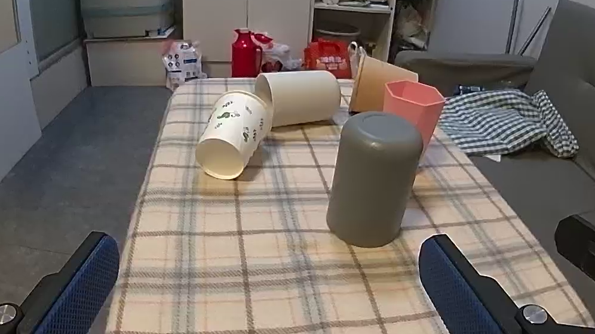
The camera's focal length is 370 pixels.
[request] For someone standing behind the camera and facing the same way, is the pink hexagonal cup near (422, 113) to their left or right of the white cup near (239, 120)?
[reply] Right.
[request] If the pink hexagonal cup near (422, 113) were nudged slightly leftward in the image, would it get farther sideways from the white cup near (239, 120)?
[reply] No.
